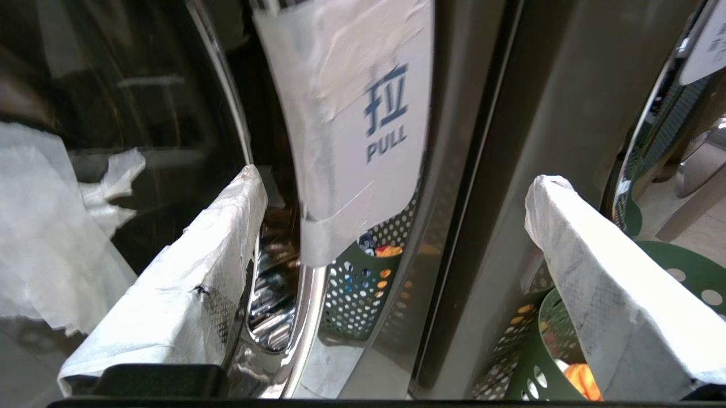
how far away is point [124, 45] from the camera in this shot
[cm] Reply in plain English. About 11.3 cm.
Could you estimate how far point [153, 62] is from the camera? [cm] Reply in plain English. Approximately 11.9 cm.
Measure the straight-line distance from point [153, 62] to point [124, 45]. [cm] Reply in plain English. Around 0.9 cm, point to point.
